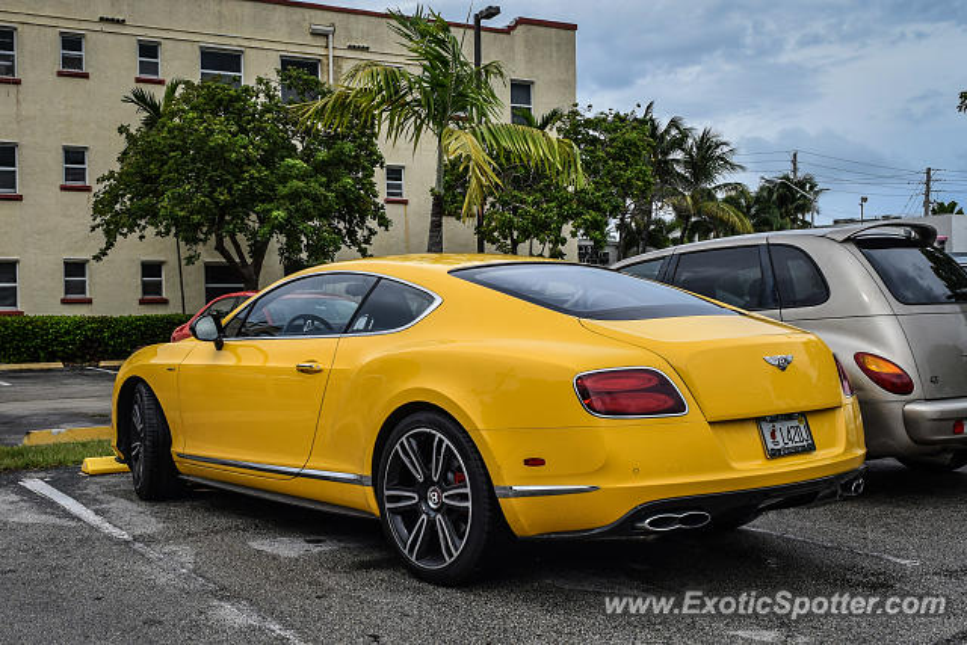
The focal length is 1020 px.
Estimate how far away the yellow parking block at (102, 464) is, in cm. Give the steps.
Endpoints: (80, 468), (126, 464)
Real size ≈ 33.7 cm
Size in the image = sqrt((126 - 80)^2 + (468 - 464)^2) = 46 px
Depth = focal length * real size / size in the image = 1020 * 33.7 / 46 = 747.3 cm
